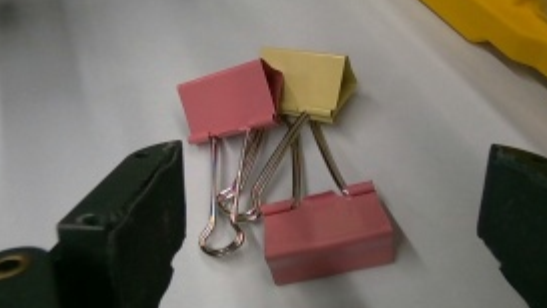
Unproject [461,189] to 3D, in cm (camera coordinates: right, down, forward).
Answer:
(7.1, 1.3, 16.3)

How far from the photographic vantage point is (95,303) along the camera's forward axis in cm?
6.7

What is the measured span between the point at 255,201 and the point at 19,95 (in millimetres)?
153

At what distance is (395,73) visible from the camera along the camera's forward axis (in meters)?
0.20

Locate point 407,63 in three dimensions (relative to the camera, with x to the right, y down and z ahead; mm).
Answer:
(64, -43, 202)

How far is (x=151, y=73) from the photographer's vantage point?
0.23 m

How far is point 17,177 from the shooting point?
0.20 meters

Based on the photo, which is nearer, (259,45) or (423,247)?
(423,247)

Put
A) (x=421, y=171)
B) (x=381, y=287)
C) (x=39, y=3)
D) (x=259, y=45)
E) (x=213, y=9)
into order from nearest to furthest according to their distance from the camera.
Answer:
(x=381, y=287) < (x=421, y=171) < (x=259, y=45) < (x=213, y=9) < (x=39, y=3)

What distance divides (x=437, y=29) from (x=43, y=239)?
0.665ft

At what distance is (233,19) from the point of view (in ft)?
0.79

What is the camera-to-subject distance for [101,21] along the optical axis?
26.0 cm

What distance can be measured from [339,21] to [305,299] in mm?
144

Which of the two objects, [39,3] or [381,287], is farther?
[39,3]

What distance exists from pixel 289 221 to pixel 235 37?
0.396 feet

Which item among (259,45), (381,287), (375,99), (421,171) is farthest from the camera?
(259,45)

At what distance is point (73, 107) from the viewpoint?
22.3cm

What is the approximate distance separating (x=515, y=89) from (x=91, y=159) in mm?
191

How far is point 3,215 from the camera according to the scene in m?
0.19

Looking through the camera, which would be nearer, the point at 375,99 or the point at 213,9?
the point at 375,99

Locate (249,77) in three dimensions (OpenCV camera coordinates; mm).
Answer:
(-9, -31, 173)

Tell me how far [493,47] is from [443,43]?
0.074 ft

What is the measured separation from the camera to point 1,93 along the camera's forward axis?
23.8cm
